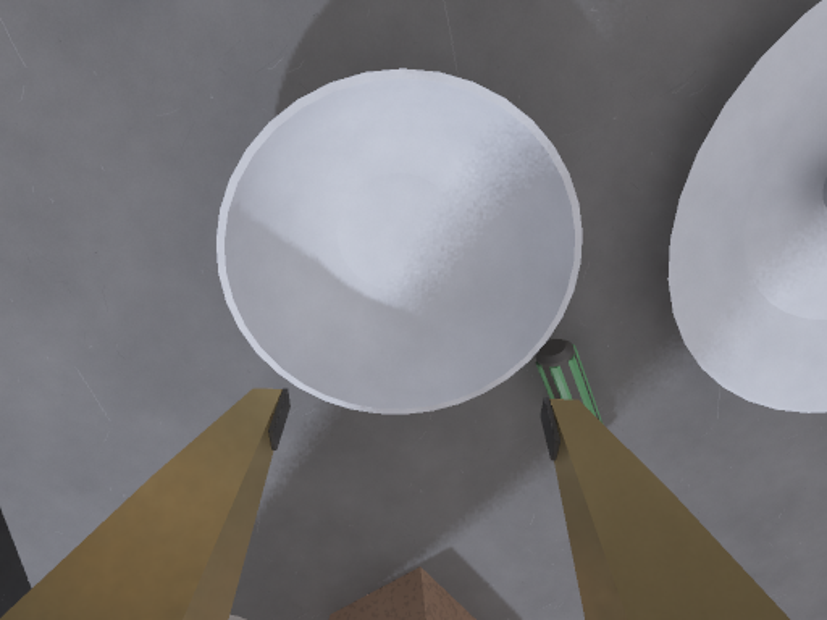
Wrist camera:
the screwdriver at (564, 373) L/R of the jaws: Right
the bowl at (399, 241) lateral side vs the fingertips: Left
point (721, 155) sideways correction: Right: 132 mm
